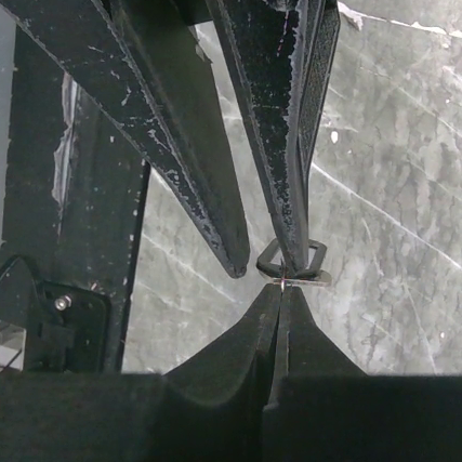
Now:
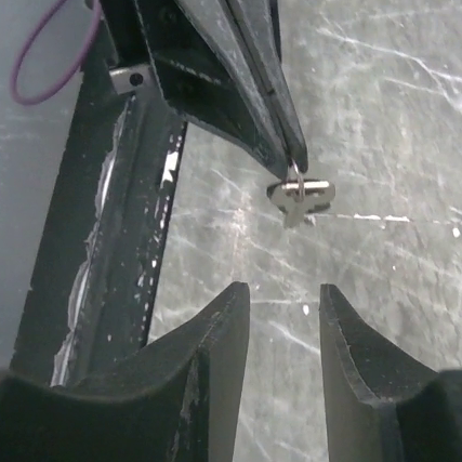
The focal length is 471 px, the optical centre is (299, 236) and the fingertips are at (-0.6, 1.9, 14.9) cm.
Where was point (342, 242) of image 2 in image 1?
[391, 59]
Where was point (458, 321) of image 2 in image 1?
out of view
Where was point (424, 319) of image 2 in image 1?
out of view
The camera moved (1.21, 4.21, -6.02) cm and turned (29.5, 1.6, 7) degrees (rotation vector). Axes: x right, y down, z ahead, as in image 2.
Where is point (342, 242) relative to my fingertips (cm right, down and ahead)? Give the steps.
In image 1: (391, 59)
Lens distortion: small
Corrected for the turn = (391, 59) rotated by (-29.5, -1.6, -7) degrees = (366, 301)
Disparity in y = 301 - 242 = 59 px
Pixels from centre = 301 - 236 = 65 px
Depth = (focal length · move down - pixels from centre · move ahead) / disparity = (471 · 4.21 - 65 · (-6.02)) / 59 = (1982.91 - (-391.3)) / 59 = 2374.21 / 59 = 40.2 cm
Right of the camera = (x - centre x) · depth / focal length = (342 - 299) · 40.2 / 471 = 3.7 cm
Down from the camera = (y - centre y) · depth / focal length = (242 - 236) · 40.2 / 471 = 0.5 cm
From the fingertips = (right, down, depth) - fingertips = (3.7, 0.5, 40.2) - (-0.6, 1.9, 14.9) = (4.3, -1.4, 25.3) cm
Would the fingertips close on that exact spot? no
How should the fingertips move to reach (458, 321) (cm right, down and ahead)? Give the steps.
In image 1: out of view, so can't triangulate
Estimated depth ≈ 37.7 cm
Right of the camera = (x - centre x) · depth / focal length = (458 - 299) · 37.7 / 471 = 12.7 cm
Down from the camera = (y - centre y) · depth / focal length = (321 - 236) · 37.7 / 471 = 6.8 cm
From the fingertips = (right, down, depth) - fingertips = (12.7, 6.8, 37.7) - (-0.6, 1.9, 14.9) = (13.3, 4.9, 22.8) cm
Would the fingertips close on that exact spot? no
